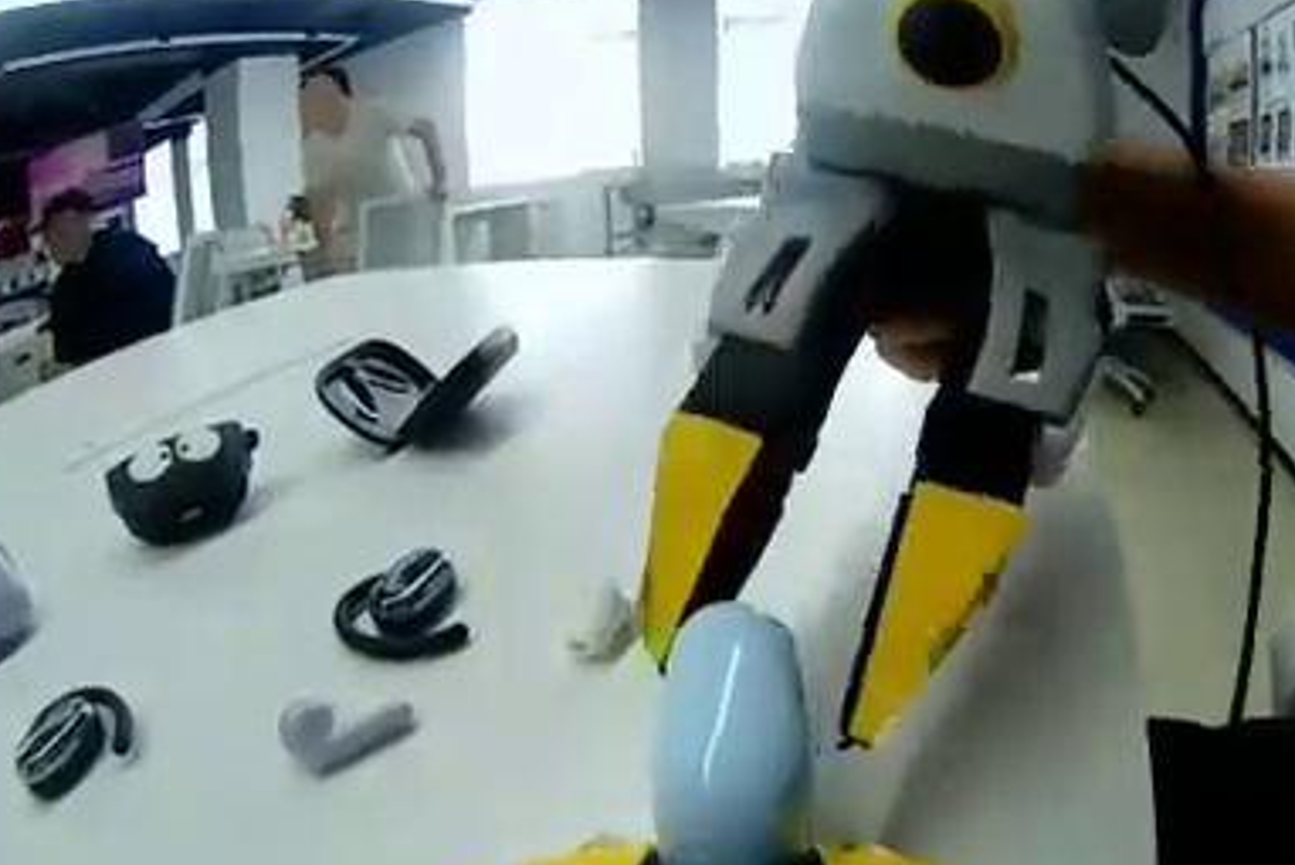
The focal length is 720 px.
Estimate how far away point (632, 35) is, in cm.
415.8
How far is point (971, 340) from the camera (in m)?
0.141
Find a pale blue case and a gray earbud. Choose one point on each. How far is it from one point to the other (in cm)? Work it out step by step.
Pale blue case: pixel (730, 764), depth ~ 9.0 cm
Gray earbud: pixel (347, 731), depth ~ 14.4 cm
Offset across the image ~ 9.0 cm
Depth offset = 14.4 - 9.0 = 5.4 cm
Distance = sqrt(offset across the image**2 + depth offset**2) = sqrt(9.0**2 + 5.4**2) = 10.5 cm
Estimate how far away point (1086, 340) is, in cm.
13.5
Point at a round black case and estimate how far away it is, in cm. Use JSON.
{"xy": [181, 483], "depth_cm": 22.9}
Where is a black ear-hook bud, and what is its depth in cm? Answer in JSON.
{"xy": [401, 605], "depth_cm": 18.5}
